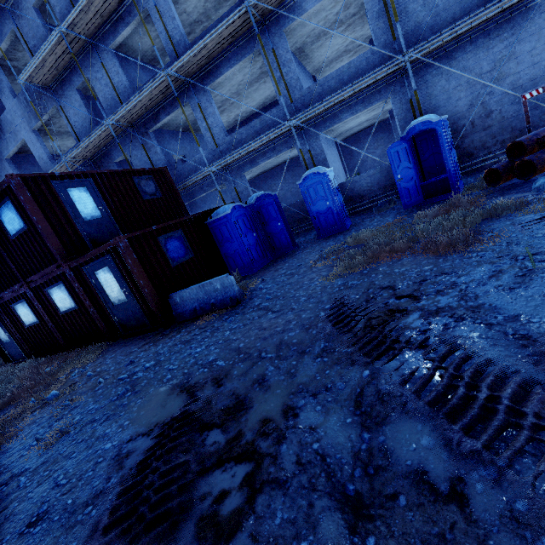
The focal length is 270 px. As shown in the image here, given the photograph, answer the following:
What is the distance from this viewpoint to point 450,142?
8.05m

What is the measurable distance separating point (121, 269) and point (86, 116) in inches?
528

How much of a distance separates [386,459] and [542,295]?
7.68 ft

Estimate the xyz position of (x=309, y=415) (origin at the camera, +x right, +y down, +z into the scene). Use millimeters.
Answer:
(363, 1406, 2670)

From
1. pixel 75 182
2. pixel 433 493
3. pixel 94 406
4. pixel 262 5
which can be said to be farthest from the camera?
pixel 262 5

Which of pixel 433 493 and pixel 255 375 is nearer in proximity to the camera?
pixel 433 493

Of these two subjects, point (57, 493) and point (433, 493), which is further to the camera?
point (57, 493)

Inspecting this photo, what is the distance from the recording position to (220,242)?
9.49 meters

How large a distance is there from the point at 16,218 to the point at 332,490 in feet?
33.0

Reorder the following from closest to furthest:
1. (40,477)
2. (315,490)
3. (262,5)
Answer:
(315,490) < (40,477) < (262,5)

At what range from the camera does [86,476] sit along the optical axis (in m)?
3.00

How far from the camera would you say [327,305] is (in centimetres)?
457

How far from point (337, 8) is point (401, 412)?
15640mm

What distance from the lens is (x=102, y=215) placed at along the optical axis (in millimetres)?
9047

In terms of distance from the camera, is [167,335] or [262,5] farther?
[262,5]

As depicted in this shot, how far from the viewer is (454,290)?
11.3ft

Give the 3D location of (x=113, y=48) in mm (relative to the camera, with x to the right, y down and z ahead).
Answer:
(-7813, -11039, 13406)

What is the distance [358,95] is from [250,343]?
1072 cm

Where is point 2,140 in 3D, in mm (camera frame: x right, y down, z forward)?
(-17834, -8762, 18031)

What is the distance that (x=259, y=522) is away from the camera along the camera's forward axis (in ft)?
6.51

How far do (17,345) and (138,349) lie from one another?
7894 mm

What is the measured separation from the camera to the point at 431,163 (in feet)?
29.0

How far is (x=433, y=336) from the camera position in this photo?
2.83 metres
